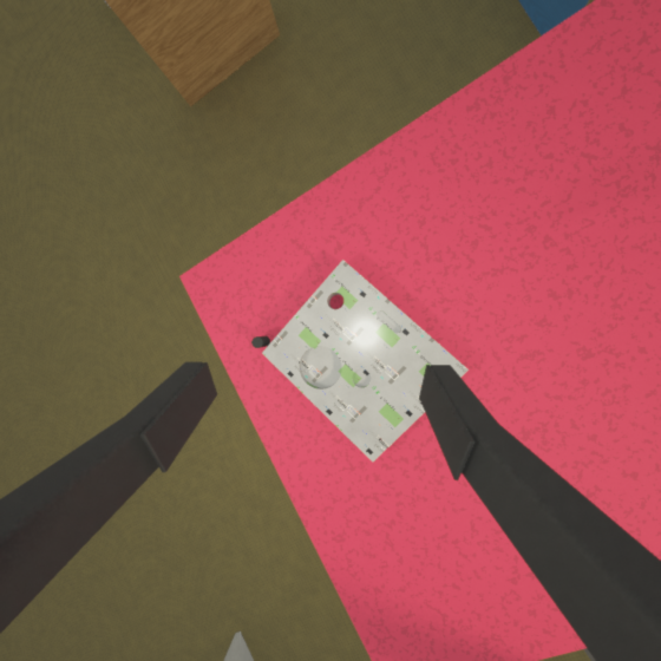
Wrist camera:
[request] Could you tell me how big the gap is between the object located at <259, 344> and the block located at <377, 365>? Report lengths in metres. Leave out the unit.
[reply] 0.005
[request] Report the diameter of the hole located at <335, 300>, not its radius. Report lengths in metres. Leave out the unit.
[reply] 0.020
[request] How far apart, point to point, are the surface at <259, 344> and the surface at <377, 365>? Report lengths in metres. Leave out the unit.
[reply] 0.140
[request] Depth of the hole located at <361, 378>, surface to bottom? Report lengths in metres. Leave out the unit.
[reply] 0.004
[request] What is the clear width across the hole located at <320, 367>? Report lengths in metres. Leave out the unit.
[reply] 0.050
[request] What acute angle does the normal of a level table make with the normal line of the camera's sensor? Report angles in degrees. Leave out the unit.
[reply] 9
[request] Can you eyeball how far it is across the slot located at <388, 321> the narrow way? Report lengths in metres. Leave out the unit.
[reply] 0.009
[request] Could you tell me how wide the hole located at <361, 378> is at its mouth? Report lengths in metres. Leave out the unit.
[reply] 0.021
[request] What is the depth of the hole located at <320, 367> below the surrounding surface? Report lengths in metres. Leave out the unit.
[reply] 0.008
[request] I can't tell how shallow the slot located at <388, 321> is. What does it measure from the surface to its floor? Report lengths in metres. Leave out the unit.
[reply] 0.004
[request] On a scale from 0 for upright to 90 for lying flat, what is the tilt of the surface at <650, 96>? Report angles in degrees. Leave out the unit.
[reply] 90
